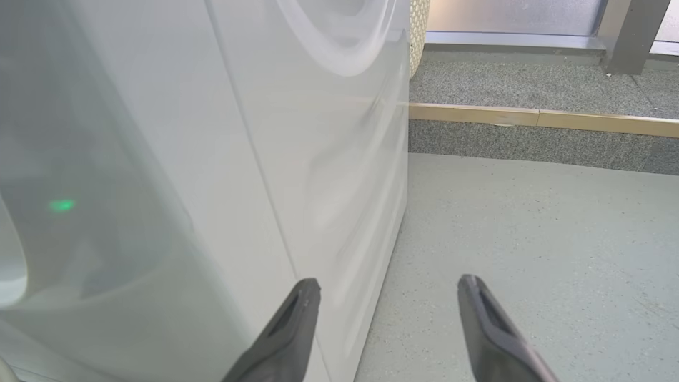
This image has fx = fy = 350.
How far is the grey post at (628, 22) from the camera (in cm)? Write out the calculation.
True size: about 13.6 cm
Opposite edges: (602, 14), (657, 32)
Size in the image = sqrt((657 - 602)^2 + (32 - 14)^2) = 58 px
Distance = focal length * true size / size in the image = 350 * 13.6 / 58 = 82.1 cm
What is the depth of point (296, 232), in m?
0.222
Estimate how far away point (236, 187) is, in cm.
15.6
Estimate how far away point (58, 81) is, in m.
0.093
